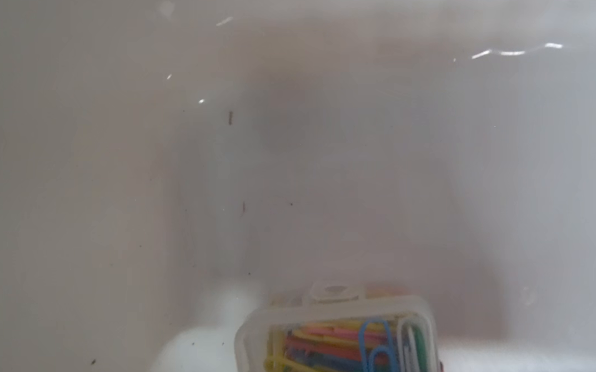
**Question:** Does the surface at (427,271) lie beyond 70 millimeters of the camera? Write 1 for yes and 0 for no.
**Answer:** 1

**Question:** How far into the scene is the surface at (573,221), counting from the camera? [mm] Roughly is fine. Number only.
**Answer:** 92

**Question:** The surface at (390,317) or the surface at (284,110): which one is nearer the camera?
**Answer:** surface at (390,317)

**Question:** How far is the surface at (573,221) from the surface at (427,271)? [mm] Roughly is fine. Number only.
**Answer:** 43

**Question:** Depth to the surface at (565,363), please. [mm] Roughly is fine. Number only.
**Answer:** 96

